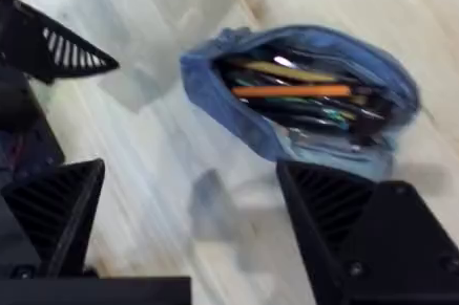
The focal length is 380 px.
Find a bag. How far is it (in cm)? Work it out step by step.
Pixel: (333, 47)
Edge pixels: (181, 72), (415, 116)
Size in pixels = √((415 - 181)² + (116 - 72)²) = 238 px
Actual size ≈ 22.5 cm
Distance = focal length × actual size / size in pixels = 380 × 22.5 / 238 = 35.9 cm
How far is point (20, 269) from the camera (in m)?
0.111
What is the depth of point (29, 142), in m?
0.492
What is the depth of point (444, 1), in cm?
38.4
